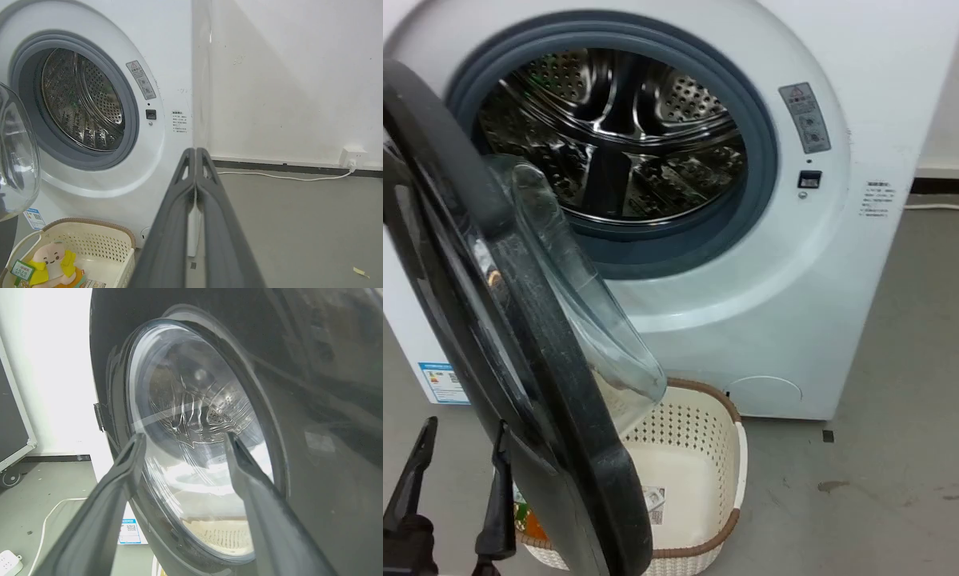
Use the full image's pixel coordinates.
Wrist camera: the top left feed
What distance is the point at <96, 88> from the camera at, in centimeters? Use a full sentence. In camera coordinates, the point at <96, 88> has a depth of 81.2 centimeters.
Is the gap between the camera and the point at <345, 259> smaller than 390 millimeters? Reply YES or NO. NO
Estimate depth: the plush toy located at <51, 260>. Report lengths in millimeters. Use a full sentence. Relative to the camera, the plush toy located at <51, 260> sits at a depth of 484 millimeters.
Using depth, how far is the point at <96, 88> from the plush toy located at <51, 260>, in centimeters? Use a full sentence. The point at <96, 88> and the plush toy located at <51, 260> are 62.8 centimeters apart.
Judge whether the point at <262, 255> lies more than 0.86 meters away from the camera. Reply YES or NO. NO
